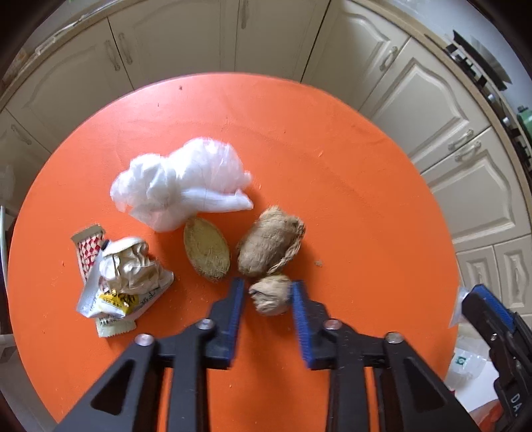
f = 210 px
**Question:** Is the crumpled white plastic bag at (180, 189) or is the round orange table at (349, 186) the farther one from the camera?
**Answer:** The round orange table lies farther out.

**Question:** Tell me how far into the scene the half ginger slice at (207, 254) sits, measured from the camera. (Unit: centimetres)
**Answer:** About 13.9 cm.

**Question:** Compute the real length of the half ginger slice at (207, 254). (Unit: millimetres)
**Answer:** 49 mm or so.

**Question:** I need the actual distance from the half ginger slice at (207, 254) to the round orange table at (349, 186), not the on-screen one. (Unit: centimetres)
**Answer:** About 14.0 cm, straight-line.

